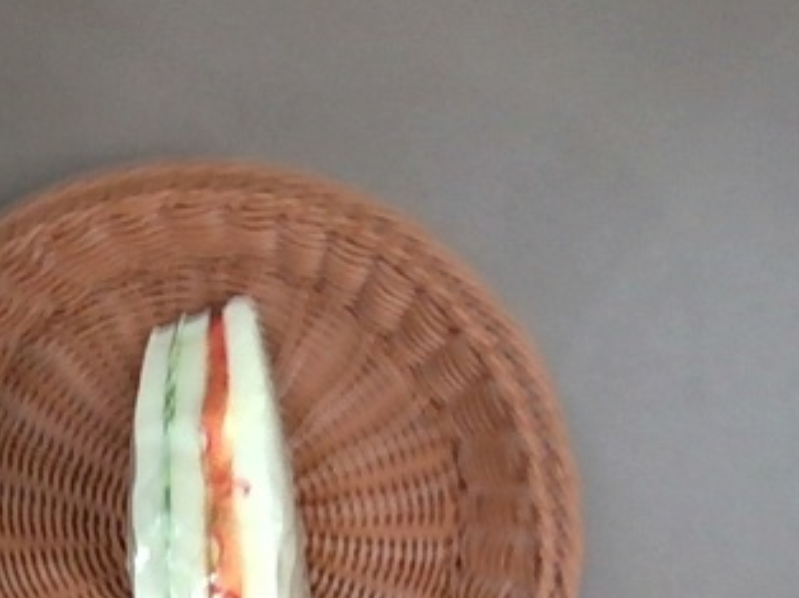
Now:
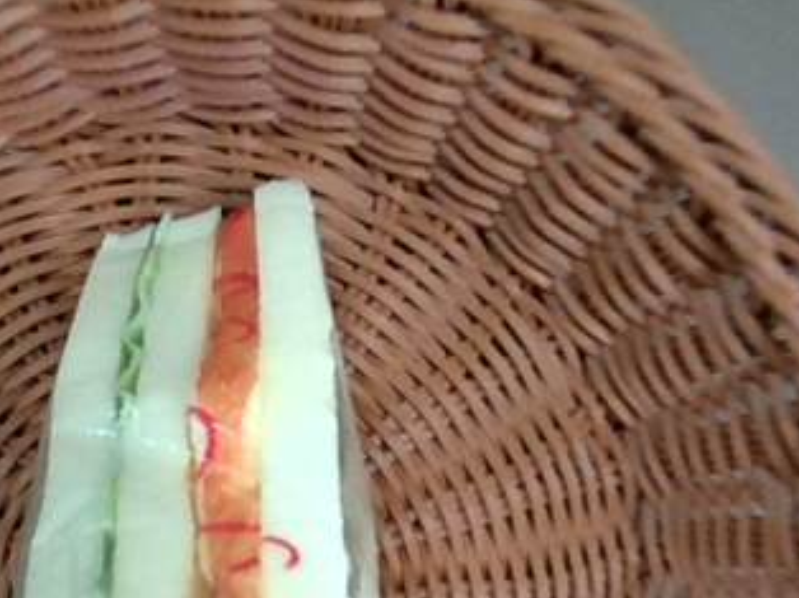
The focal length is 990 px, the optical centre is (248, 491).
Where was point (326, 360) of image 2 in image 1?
[261, 399]
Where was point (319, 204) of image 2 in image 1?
[259, 307]
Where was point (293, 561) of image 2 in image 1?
[246, 491]
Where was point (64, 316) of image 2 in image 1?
[133, 374]
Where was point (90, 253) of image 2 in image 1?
[143, 339]
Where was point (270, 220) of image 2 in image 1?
[232, 324]
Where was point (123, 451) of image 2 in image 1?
[170, 448]
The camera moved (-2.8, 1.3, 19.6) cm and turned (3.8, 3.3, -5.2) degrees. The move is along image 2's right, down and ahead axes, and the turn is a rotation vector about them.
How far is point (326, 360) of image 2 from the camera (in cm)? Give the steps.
Match in image 1: (261, 399)
Lens distortion: small
Without the rotation = (261, 399) rotated by (-3.8, -3.3, 5.2) degrees = (209, 464)
Shift in x = 209 − 326 = -117 px
Pixels from centre = 209 − 248 = -39 px
Depth = (focal length × move right − pixels from centre × move ahead) / shift = (990 × (-2.8) − (-39) × 19.6) / (-117) = (-2772 − (-764.4)) / (-117) = -2007.6 / (-117) = 17.2 cm
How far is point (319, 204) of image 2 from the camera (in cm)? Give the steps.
Match in image 1: (259, 307)
Lens distortion: small
Without the rotation = (259, 307) rotated by (-3.8, -3.3, 5.2) degrees = (216, 373)
Shift in y = 373 − 204 = 169 px
Pixels from centre = 373 − 491 = -118 px
Depth = (focal length × move down − pixels from centre × move ahead) / shift = (990 × 1.3 − (-118) × 19.6) / 169 = (1287 − (-2312.8)) / 169 = 3599.8 / 169 = 21.3 cm
